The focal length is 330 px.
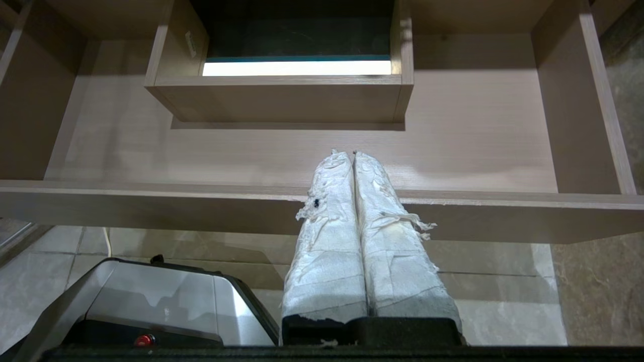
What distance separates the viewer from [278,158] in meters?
0.56

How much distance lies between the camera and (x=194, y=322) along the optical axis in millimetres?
497

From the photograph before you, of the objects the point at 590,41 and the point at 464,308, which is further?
the point at 464,308

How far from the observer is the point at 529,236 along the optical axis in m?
0.40

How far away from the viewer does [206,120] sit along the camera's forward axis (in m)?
0.59

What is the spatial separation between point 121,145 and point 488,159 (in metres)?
0.65

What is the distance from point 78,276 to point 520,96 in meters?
1.03

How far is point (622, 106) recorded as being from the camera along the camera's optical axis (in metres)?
0.53

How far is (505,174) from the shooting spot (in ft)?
1.71

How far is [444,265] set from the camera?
716mm

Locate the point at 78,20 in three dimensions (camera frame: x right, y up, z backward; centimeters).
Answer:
(-47.5, 31.1, -62.3)

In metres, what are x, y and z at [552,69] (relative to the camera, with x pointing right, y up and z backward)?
(0.376, 0.183, -0.529)

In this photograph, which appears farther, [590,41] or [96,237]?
[96,237]

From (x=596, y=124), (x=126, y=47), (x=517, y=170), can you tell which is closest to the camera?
(x=596, y=124)

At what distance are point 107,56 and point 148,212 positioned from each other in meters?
0.45

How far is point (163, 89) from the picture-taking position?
1.635 ft

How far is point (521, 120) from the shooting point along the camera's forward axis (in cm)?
54.7

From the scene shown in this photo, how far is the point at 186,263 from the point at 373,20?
69.4 cm

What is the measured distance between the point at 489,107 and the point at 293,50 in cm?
40.0

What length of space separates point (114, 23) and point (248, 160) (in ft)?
1.28

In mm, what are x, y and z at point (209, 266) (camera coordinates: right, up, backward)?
(-269, -202, -762)

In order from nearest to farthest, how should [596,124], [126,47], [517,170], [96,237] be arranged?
[596,124]
[517,170]
[126,47]
[96,237]
